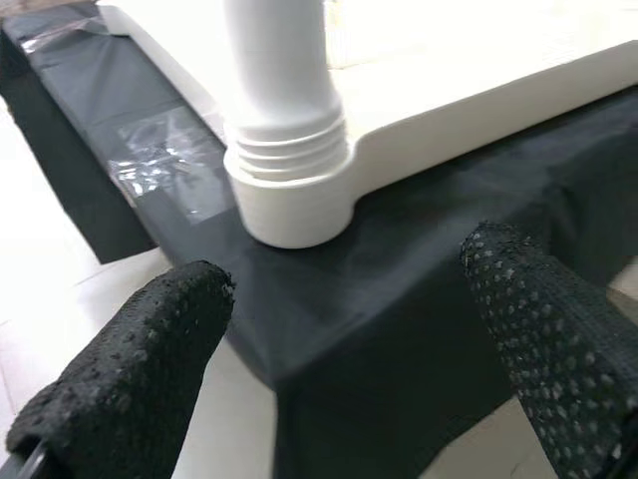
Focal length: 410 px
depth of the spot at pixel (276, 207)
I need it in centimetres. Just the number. 16.8
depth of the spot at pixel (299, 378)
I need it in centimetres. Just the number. 14.7
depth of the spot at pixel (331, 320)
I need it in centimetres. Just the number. 15.8
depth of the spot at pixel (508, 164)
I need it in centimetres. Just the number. 22.4
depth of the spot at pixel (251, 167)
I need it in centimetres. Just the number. 16.2
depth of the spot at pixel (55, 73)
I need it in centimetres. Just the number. 40.4
